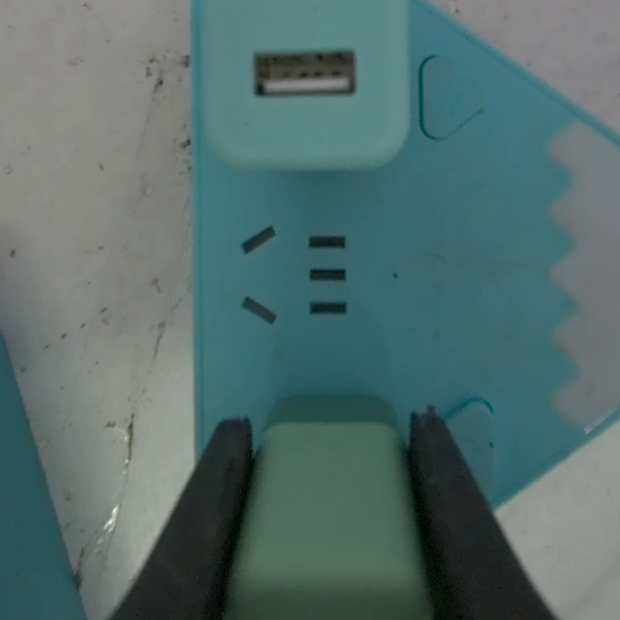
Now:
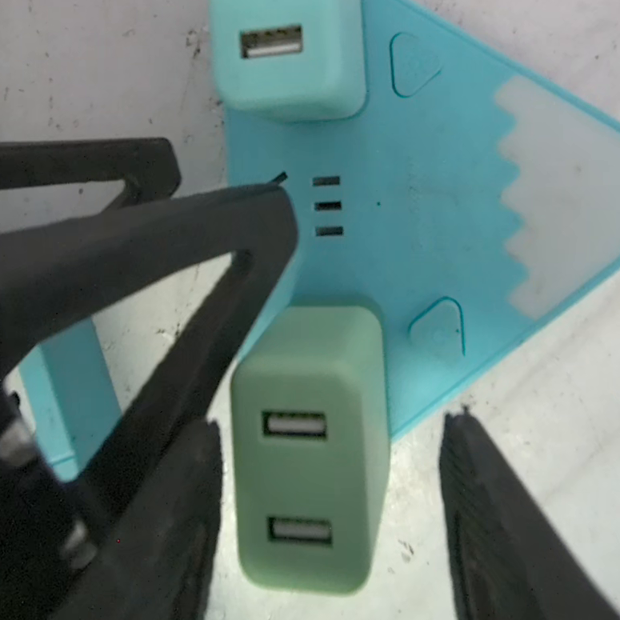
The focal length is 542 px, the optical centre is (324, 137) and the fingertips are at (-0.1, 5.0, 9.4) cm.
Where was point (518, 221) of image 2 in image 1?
[569, 304]
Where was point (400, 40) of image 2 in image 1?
[432, 65]
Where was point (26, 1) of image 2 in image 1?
out of view
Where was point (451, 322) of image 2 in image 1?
[483, 431]
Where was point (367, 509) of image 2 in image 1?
out of view
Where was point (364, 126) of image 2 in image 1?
[382, 177]
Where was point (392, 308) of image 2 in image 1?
[407, 411]
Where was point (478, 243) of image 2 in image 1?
[519, 331]
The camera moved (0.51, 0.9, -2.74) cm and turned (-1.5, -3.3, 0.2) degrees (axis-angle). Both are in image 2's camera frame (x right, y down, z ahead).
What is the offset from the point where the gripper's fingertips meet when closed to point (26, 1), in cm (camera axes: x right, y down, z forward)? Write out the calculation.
In image 1: out of view, so can't triangulate
Depth: about 18.2 cm
Right of the camera: about -10.0 cm
Down from the camera: about -4.3 cm
Offset = (right, down, depth) - fingertips = (-10.0, -4.3, 18.2) - (-0.1, 5.0, 9.4) = (-9.9, -9.3, 8.8) cm
Would closing now pinch that exact spot? no
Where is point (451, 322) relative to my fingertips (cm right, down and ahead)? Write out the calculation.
In image 1: (483, 431)
Lens distortion: small
Without the rotation = (483, 431) rotated by (1.5, 3.3, -0.2) degrees = (516, 418)
Shift in y = 418 - 322 = 96 px
Pixels from centre = 418 - 137 = 281 px
Depth = (focal length * move down - pixels from centre * move ahead) / shift = (542 * 0.9 - 281 * (-2.74)) / 96 = (487.8 - (-769.94)) / 96 = 1257.74 / 96 = 13.1 cm
Right of the camera: about 3.1 cm
Down from the camera: about 4.2 cm
Offset = (right, down, depth) - fingertips = (3.1, 4.2, 13.1) - (-0.1, 5.0, 9.4) = (3.2, -0.8, 3.7) cm
Would closing now pinch that exact spot? no
